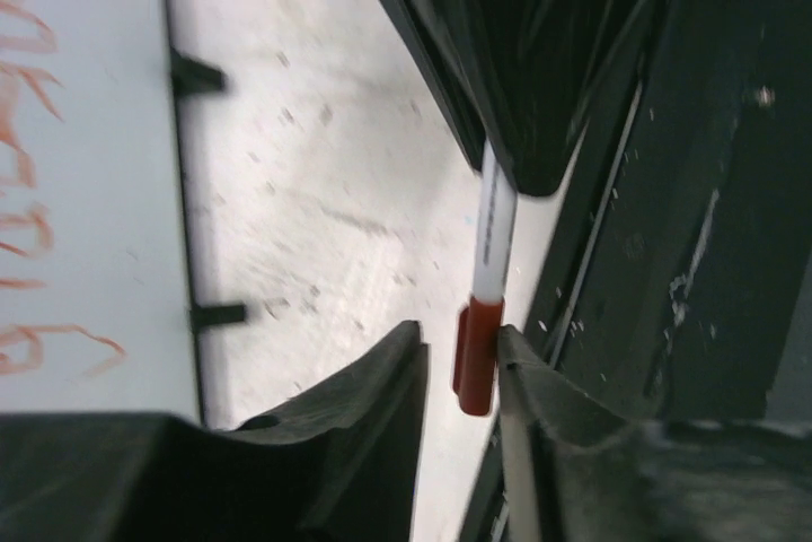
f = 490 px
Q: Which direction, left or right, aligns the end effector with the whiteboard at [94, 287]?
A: Should be left.
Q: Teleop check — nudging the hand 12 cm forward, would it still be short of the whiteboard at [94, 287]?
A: no
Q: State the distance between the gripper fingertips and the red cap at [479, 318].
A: Roughly 1.1 cm.
